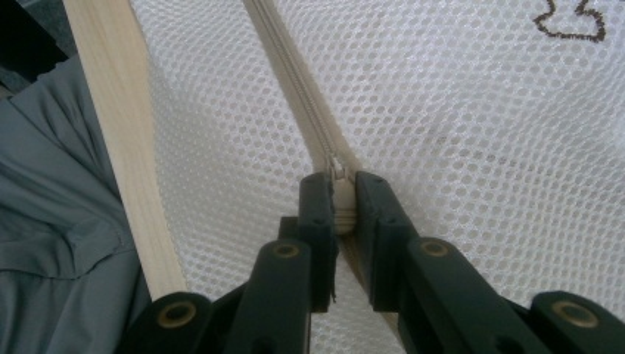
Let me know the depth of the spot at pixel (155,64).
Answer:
The spot at pixel (155,64) sits about 14.0 cm away.
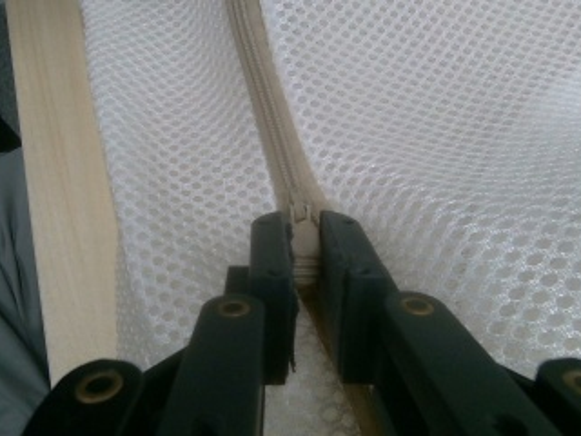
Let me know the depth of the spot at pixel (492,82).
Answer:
The spot at pixel (492,82) sits about 14.4 cm away.
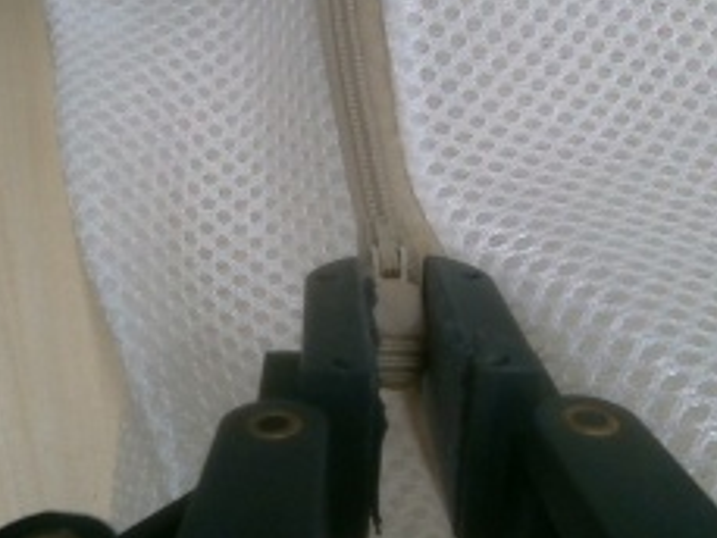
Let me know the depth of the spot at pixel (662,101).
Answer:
The spot at pixel (662,101) sits about 14.9 cm away.
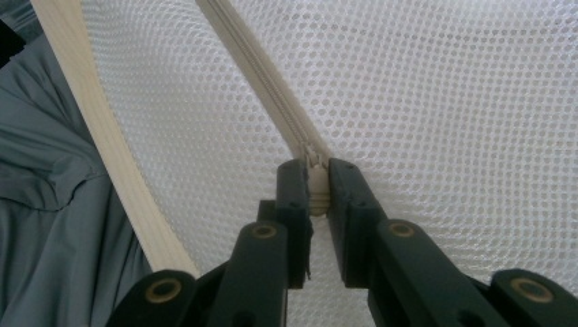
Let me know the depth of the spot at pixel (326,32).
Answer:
The spot at pixel (326,32) sits about 13.1 cm away.
